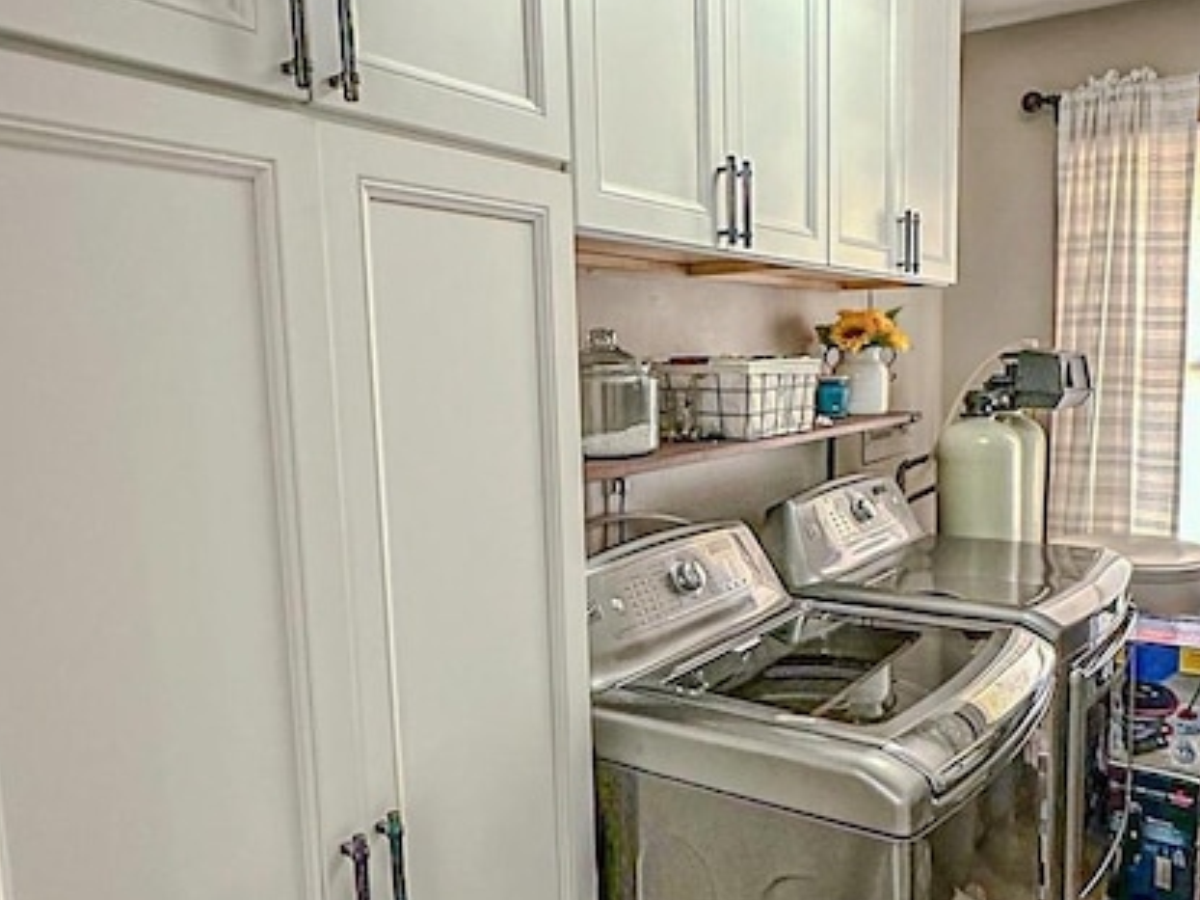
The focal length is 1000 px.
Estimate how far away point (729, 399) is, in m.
2.027
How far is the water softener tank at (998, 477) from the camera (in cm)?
260.7
